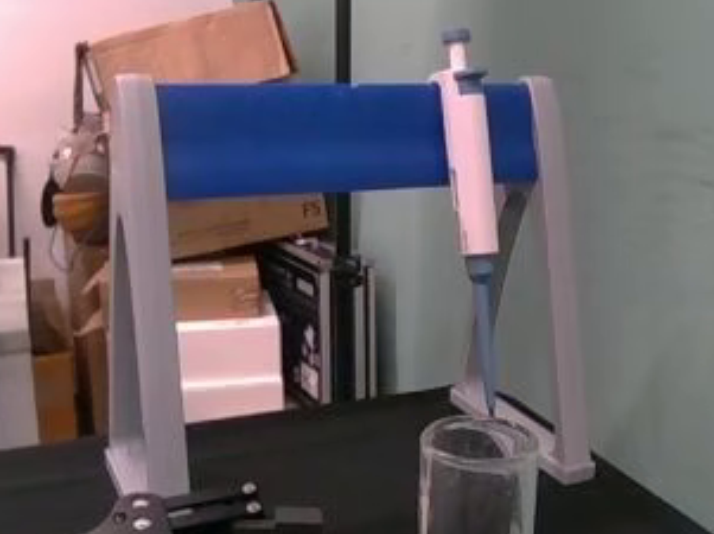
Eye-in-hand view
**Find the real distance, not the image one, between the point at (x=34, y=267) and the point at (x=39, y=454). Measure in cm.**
It's about 196.3 cm.

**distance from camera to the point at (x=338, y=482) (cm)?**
It's about 65.1 cm away.

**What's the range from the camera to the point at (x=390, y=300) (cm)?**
Roughly 173.4 cm.

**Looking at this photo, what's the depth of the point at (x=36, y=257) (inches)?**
The depth is 100.8 in.

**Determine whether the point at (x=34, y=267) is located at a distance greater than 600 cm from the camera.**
No

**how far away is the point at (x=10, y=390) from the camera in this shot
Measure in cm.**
The point at (x=10, y=390) sits about 119.8 cm away.

